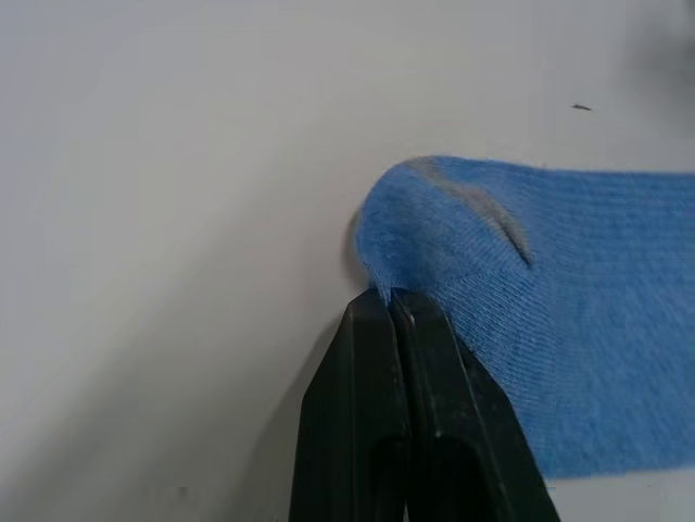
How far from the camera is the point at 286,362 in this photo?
9.6 centimetres

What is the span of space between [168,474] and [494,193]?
0.096 metres

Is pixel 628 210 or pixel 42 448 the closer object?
pixel 42 448

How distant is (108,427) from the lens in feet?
0.285

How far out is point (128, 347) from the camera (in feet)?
0.313

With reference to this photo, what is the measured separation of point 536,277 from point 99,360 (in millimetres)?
99

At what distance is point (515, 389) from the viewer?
89 mm

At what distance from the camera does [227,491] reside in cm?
8.5

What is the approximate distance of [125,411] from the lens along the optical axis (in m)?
0.089

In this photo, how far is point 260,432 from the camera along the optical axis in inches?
3.56

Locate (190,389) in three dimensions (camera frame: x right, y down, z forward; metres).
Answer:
(-0.033, 0.028, 0.092)

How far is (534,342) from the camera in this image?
0.094 metres

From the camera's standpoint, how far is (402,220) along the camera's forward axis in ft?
0.329

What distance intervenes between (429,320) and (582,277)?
0.052 m

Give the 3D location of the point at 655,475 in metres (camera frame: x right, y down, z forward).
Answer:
(0.068, 0.048, 0.094)

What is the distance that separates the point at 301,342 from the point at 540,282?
56 millimetres

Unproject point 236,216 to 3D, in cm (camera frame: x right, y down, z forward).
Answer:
(-2.9, -1.0, 11.4)

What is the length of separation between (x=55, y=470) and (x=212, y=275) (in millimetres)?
49

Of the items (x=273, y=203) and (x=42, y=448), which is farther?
(x=273, y=203)
